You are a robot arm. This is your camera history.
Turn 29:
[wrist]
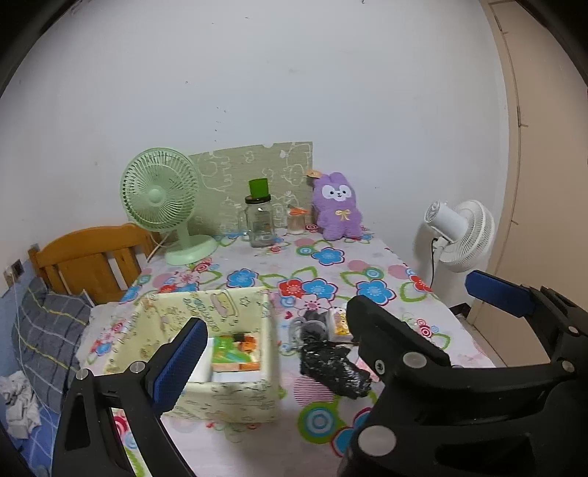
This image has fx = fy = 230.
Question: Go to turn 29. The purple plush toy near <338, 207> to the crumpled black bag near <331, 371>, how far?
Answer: 47.8 cm

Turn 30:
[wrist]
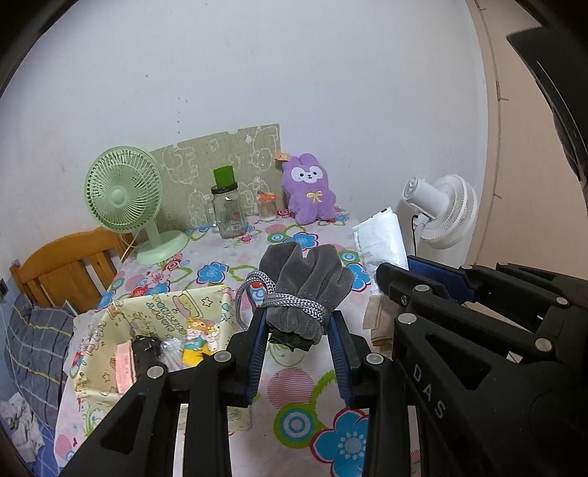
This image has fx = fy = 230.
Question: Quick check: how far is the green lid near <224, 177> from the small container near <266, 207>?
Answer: 16.4 cm

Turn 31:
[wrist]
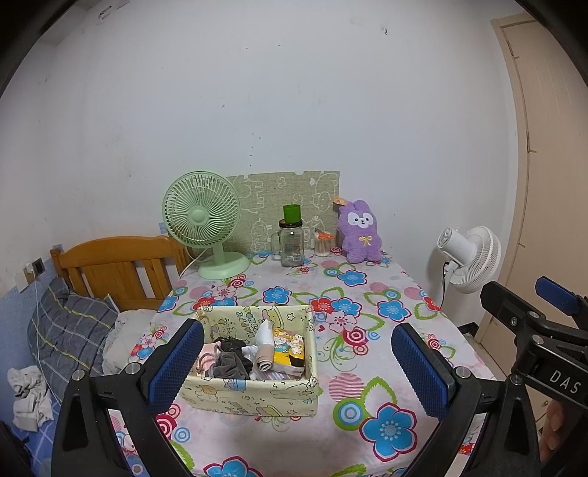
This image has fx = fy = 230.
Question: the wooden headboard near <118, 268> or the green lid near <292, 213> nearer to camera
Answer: the green lid

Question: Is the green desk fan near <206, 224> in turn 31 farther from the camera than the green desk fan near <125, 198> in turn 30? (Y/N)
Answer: Y

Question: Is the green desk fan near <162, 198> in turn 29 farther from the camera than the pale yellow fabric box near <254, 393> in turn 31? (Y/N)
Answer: Y

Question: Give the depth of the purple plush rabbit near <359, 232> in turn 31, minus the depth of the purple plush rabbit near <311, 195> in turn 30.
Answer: 10.3 cm

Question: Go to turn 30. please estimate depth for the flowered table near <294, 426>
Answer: 19.7 cm

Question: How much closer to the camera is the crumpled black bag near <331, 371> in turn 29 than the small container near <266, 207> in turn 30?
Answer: 38.7 cm

